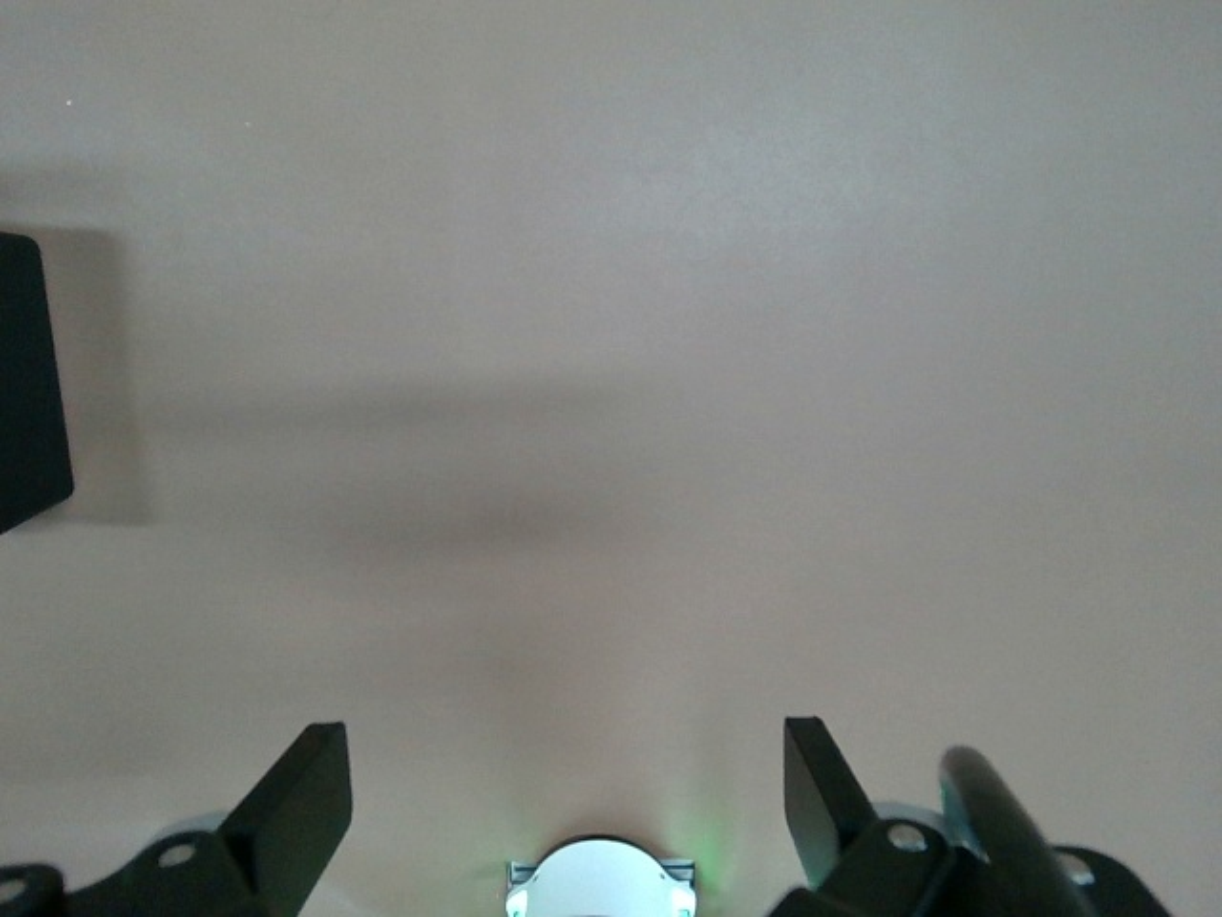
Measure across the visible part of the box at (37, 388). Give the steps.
Physical span ≈ 21.7 cm
Edge pixels: (37, 243), (37, 514)
Apparent span = 514 - 243 = 271 px
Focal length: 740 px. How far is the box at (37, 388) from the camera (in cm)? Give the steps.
Distance from the camera = focal length · physical span / apparent span = 740 · 21.7 / 271 = 59.3 cm
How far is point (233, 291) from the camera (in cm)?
60.2
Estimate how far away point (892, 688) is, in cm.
67.8
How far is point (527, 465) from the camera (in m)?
0.633
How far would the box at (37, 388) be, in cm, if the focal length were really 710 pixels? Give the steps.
Distance from the camera = focal length · physical span / apparent span = 710 · 21.7 / 271 = 56.9 cm
